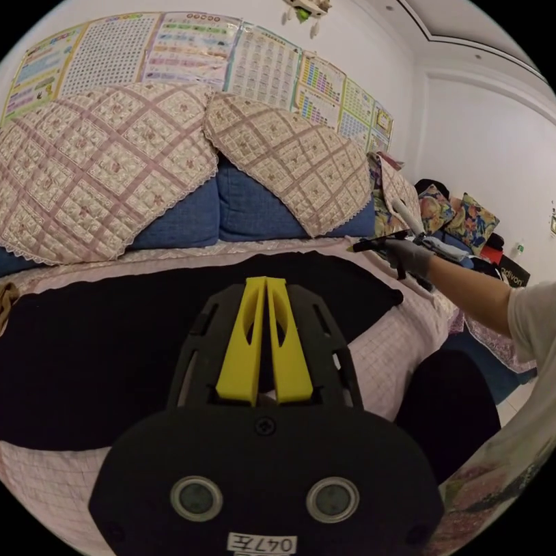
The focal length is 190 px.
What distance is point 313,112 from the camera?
140.5 cm

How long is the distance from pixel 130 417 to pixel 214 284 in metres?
0.420

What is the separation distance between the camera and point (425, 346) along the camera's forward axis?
1.770 ft

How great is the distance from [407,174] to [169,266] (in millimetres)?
3698

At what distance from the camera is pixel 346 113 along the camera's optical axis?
1587 millimetres

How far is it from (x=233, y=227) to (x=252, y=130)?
52.7 centimetres

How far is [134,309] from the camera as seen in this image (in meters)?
0.400

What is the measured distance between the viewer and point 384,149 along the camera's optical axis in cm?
216.7

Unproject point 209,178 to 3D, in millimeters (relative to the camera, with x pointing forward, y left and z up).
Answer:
(770, 308, 453)

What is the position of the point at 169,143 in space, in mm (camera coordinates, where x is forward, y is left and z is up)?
(602, 446, 562)

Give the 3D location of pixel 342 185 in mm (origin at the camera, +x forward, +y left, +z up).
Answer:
(1199, -451, 635)

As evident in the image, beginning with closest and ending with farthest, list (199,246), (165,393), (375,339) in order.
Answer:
(165,393), (375,339), (199,246)

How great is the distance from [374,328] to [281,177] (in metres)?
0.826

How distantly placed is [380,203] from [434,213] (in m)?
1.409

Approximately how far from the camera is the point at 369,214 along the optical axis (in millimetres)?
1450

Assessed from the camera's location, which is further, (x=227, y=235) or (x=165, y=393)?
(x=227, y=235)

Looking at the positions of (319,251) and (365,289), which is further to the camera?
(319,251)

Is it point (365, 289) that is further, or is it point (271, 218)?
point (271, 218)

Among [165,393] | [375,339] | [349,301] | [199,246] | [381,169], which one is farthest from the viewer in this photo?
[381,169]

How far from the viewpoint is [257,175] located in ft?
2.849

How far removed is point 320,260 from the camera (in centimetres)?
87.9

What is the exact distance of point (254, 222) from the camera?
0.937 metres

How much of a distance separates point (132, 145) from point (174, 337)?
750mm
